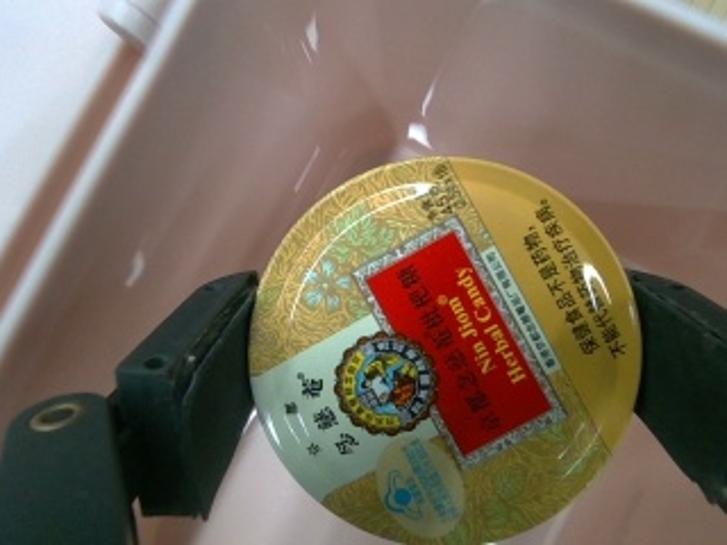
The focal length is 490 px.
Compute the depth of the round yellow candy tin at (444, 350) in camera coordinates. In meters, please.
0.083
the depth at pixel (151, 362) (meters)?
0.069
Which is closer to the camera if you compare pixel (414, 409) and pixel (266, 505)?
pixel (414, 409)
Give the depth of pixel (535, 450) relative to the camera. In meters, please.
0.082
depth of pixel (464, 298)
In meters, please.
0.083
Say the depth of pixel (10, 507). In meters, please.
0.050
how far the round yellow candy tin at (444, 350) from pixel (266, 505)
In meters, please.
0.153
